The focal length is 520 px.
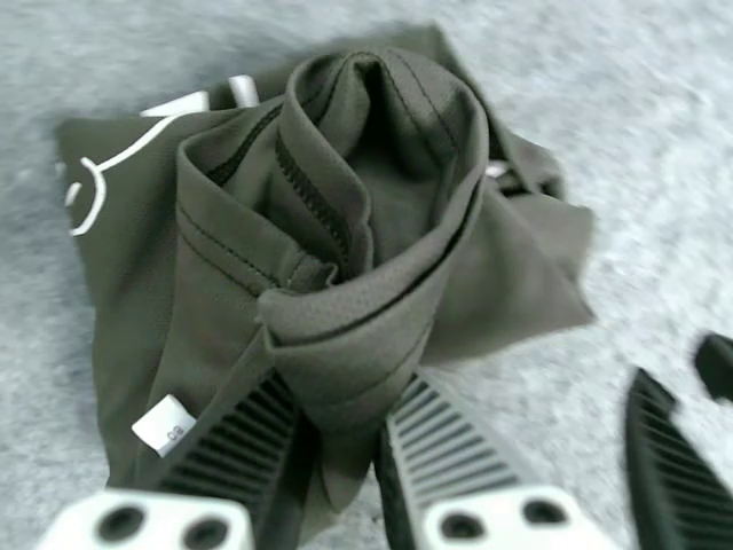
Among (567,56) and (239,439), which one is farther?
(567,56)

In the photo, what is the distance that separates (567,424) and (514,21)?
0.143m

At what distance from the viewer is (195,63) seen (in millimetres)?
186

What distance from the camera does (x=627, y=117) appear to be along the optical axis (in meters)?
0.168

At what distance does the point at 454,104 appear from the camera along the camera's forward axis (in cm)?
12.8

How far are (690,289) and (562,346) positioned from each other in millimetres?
48

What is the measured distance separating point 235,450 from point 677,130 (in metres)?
0.166

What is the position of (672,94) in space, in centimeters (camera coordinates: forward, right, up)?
(16.7, 10.1, 5.6)

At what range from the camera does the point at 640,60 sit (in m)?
0.164

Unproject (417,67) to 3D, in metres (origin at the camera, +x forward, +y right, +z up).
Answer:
(0.127, 0.015, 0.049)

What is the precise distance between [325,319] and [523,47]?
0.124 metres

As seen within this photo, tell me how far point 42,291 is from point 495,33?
0.185 metres

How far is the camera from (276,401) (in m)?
0.101

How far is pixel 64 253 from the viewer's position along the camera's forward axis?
7.77 inches

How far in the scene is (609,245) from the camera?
18.0cm

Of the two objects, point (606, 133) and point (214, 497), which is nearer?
point (214, 497)

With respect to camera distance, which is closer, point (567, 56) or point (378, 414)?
point (378, 414)

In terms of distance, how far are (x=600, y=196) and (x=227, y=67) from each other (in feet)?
0.447

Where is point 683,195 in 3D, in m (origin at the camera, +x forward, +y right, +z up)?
(0.175, 0.109, 0.025)

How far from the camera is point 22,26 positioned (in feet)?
0.610

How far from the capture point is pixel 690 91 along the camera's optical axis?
6.56 inches
